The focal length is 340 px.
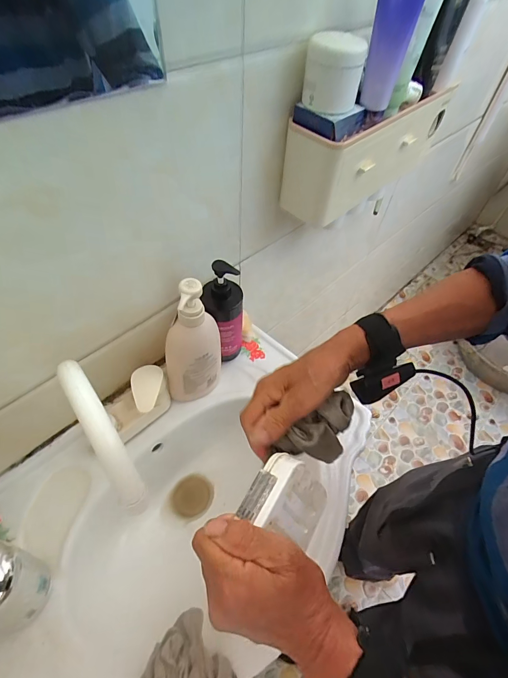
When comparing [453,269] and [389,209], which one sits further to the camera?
[453,269]

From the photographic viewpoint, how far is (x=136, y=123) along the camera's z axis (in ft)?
1.136

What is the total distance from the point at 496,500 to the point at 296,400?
0.203 metres

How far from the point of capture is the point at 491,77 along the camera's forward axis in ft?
3.656

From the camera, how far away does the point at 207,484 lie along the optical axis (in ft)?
2.060

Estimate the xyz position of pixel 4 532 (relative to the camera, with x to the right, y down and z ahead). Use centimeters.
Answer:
(-34.0, 26.4, 46.6)

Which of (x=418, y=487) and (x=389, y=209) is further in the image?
(x=389, y=209)

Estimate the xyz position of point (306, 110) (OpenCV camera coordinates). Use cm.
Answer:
(7.1, -30.8, 46.1)

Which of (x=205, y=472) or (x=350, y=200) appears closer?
(x=350, y=200)

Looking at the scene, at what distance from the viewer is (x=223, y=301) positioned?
51.0 cm

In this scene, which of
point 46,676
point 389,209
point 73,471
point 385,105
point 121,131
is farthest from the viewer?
point 389,209

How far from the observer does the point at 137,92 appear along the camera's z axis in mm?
320

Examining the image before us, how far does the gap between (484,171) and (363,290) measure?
1107 mm

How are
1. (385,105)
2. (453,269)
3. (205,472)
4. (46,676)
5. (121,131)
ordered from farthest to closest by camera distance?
(453,269) → (205,472) → (385,105) → (46,676) → (121,131)

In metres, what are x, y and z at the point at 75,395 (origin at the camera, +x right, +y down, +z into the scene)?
(-0.155, 0.049, 0.296)

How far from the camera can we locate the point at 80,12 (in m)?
0.553

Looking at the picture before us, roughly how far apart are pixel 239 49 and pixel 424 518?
60.4 cm

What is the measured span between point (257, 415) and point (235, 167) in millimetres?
372

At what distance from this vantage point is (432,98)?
1.882ft

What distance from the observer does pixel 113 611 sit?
435 millimetres

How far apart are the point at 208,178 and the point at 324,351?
317mm

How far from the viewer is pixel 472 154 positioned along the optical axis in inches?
53.08

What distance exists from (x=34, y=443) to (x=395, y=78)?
2.380 feet
